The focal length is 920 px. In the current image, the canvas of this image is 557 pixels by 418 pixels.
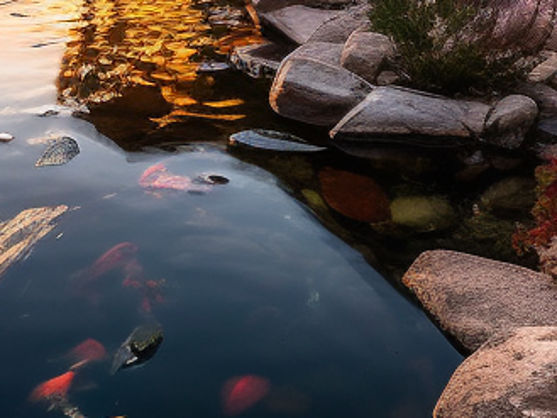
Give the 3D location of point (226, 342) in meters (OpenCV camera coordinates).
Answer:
(-0.25, 0.59, 4.16)

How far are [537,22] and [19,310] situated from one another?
4.71 metres

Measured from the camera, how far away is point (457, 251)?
200 inches

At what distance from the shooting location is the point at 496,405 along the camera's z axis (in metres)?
3.27

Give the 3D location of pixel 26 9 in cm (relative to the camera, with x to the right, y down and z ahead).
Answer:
(-269, -214, 944)

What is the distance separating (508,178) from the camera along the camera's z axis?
6.11 m

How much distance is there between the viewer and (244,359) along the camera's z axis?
4.05 metres

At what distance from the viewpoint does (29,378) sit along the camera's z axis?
12.3 ft

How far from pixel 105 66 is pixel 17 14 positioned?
2182mm

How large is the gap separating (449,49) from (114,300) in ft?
11.7

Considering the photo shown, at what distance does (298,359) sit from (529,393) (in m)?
1.14

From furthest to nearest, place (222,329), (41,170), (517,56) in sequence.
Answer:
(517,56) > (41,170) > (222,329)

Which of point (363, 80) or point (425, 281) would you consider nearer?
point (425, 281)

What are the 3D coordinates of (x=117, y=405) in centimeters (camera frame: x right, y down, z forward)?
(-65, 78, 367)

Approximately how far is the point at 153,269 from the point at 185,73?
331 cm

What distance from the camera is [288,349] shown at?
4.17 m

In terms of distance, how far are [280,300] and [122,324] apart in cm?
80

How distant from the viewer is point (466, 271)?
472cm

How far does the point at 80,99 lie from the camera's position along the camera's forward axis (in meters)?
6.93

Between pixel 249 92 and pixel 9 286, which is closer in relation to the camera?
pixel 9 286

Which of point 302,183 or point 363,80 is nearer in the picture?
point 302,183

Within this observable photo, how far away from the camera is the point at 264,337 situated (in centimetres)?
424

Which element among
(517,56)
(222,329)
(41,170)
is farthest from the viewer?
(517,56)
